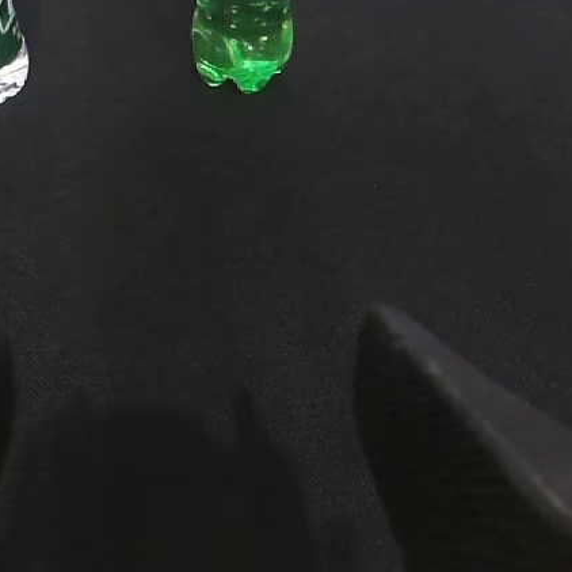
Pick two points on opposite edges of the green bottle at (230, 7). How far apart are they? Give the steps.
Physical size ≈ 5.8 cm
Edges: (194, 7), (293, 7)
Size in the image = 293 - 194 = 99 px
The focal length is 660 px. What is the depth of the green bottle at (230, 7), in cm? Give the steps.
Distance from the camera = focal length × physical size / size in the image = 660 × 5.8 / 99 = 38.7 cm
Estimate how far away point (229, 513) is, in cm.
26.9
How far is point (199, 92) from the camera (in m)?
0.420
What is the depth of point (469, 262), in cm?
34.6
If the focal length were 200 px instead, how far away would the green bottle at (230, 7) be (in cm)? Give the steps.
Distance from the camera = focal length × physical size / size in the image = 200 × 5.8 / 99 = 11.7 cm
